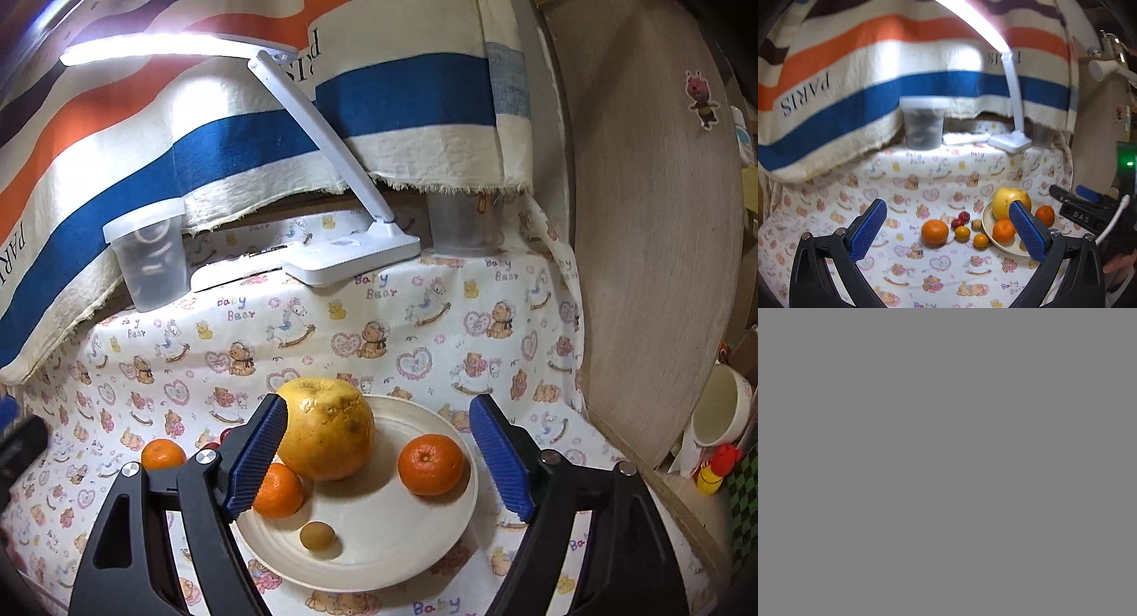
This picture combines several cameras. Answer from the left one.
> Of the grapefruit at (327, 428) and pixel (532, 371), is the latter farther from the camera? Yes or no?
yes
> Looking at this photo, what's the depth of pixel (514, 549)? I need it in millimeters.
146 mm
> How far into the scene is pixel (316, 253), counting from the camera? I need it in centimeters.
26.1 cm
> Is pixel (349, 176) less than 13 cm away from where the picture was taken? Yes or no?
no
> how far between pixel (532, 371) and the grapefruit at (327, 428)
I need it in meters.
0.231 m
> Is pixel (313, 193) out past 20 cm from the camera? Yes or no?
yes
